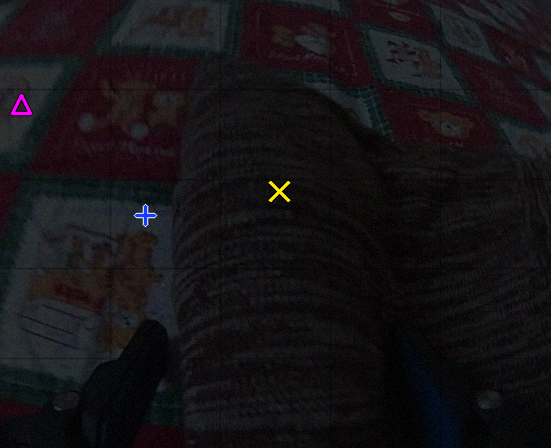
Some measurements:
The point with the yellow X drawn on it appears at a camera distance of 103 millimetres.
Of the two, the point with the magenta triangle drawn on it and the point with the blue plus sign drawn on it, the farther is the point with the magenta triangle drawn on it.
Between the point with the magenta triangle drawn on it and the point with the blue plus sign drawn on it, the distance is 113 millimetres.
